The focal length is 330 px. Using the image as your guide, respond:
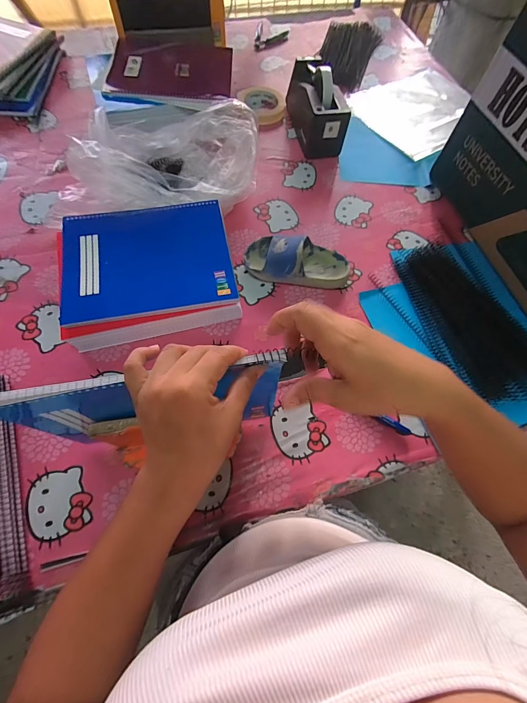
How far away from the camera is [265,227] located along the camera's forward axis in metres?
0.613

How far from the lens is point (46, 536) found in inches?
15.41

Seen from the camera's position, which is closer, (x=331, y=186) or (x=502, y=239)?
(x=502, y=239)

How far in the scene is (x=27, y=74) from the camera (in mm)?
724

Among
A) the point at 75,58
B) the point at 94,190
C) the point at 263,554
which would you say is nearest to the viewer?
the point at 263,554

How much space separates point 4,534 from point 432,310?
2.174 ft

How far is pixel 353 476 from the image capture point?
0.440 m

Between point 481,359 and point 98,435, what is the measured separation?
54.6 centimetres

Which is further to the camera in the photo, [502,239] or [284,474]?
[502,239]

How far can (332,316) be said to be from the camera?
0.814ft

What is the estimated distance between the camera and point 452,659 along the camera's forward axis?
0.480ft

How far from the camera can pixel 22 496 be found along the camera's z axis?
404 millimetres

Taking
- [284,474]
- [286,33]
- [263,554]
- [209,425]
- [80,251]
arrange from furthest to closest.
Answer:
[286,33] → [80,251] → [284,474] → [263,554] → [209,425]

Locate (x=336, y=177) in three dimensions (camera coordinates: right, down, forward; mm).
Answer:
(154, -367, 690)

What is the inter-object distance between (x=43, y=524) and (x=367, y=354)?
432 millimetres

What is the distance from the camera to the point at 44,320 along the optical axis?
1.674ft

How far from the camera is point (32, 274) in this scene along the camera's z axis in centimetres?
54.2

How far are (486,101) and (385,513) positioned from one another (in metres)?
1.256

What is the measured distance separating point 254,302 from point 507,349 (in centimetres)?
40.9

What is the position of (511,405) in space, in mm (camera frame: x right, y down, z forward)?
(372, 81, 489)

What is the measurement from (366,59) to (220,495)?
1118 millimetres

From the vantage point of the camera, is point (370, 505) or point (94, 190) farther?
point (370, 505)

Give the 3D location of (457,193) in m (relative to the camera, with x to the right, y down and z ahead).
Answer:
(0.382, -0.310, 0.642)
